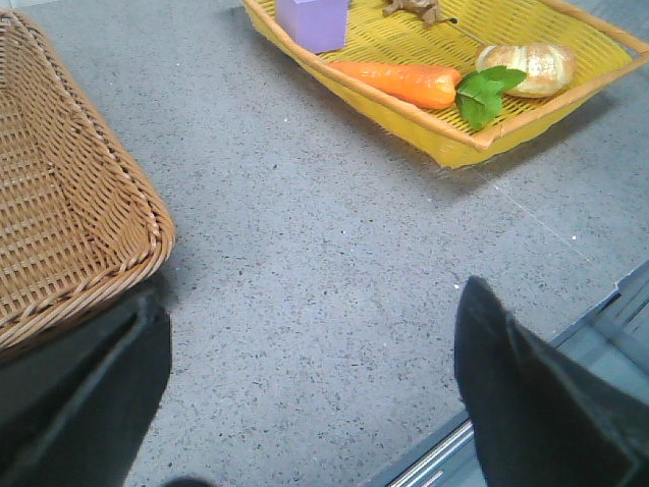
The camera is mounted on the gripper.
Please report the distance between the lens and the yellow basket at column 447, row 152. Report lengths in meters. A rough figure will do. Approximately 0.39 m.
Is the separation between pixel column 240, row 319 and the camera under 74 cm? Yes.
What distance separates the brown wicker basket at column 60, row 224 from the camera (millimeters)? That's 352 mm.
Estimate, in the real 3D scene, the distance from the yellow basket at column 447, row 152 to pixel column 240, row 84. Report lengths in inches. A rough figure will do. Estimated: 9 in.
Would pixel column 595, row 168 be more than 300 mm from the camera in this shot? Yes.
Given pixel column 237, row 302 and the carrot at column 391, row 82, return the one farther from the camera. My answer is the carrot at column 391, row 82.
